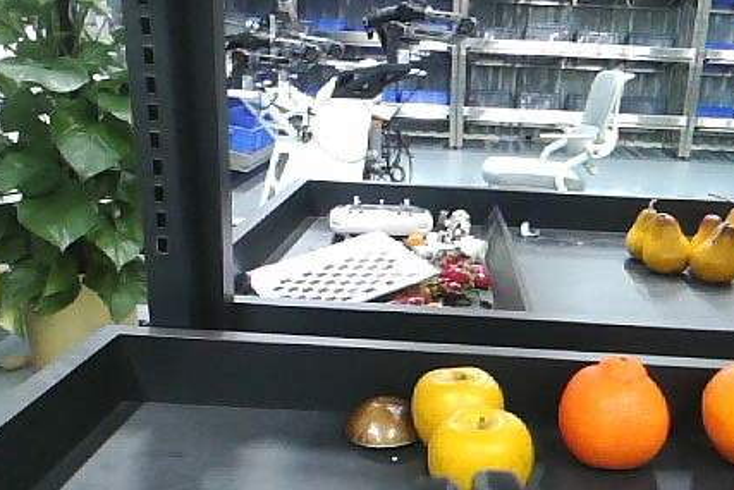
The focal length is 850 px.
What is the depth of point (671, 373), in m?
0.802
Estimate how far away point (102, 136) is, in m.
2.087
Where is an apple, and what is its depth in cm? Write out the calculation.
Position in the image: (444, 389)
Endpoints: (411, 414), (492, 377)
Size in pixels = √((492 − 411)² + (414 − 377)²) = 89 px
Physical size ≈ 7.9 cm
Depth = focal length × physical size / size in pixels = 850 × 7.9 / 89 = 75.4 cm
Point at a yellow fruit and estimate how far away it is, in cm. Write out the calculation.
Position in the image: (475, 441)
Endpoints: (430, 473), (529, 429)
Size in pixels = √((529 − 430)² + (473 − 429)²) = 108 px
Physical size ≈ 8.5 cm
Depth = focal length × physical size / size in pixels = 850 × 8.5 / 108 = 66.9 cm
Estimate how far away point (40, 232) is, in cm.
199.2
